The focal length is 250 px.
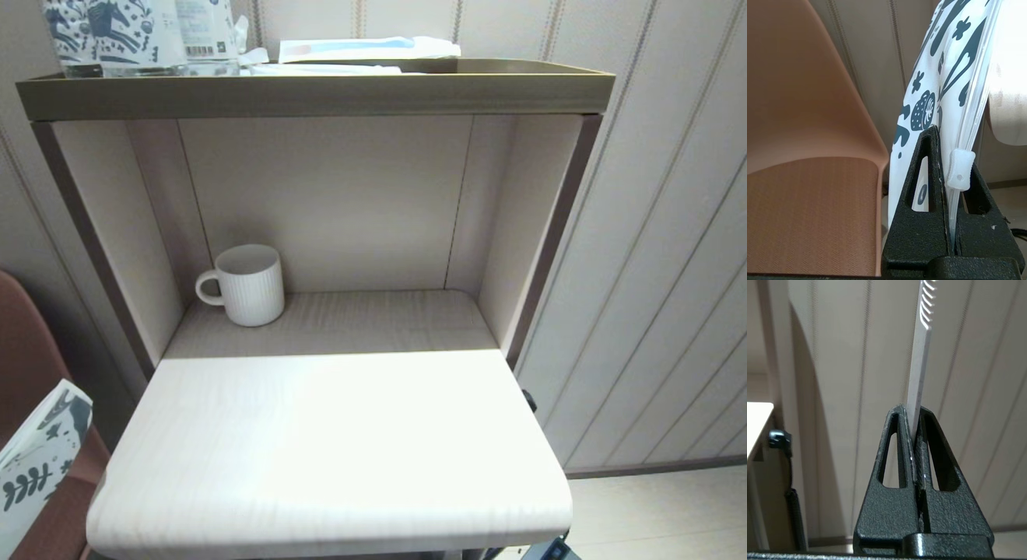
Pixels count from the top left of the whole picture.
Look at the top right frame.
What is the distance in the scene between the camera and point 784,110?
0.652 meters

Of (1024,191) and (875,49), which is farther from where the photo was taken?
(1024,191)

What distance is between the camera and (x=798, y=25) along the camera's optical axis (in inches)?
20.08

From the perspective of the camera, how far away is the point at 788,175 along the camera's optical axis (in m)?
0.656

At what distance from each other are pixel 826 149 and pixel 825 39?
30.2 centimetres

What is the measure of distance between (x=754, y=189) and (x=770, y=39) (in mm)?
343

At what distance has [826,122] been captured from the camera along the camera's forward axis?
672mm

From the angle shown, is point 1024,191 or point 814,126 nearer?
point 814,126

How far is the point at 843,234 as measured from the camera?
0.478 meters

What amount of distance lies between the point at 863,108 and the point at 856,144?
129 millimetres

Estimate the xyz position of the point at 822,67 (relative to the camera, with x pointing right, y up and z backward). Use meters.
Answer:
(-0.139, 0.157, -0.572)

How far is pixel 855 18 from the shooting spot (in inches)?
23.37

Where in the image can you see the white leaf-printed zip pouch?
(936,89)

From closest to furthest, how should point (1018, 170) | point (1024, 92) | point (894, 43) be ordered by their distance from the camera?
1. point (1024, 92)
2. point (894, 43)
3. point (1018, 170)

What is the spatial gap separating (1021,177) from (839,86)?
3.417 feet

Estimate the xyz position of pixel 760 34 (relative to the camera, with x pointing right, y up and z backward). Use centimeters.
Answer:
(-24.0, 20.1, -51.4)

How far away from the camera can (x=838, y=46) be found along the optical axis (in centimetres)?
64.2

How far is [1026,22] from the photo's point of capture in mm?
257
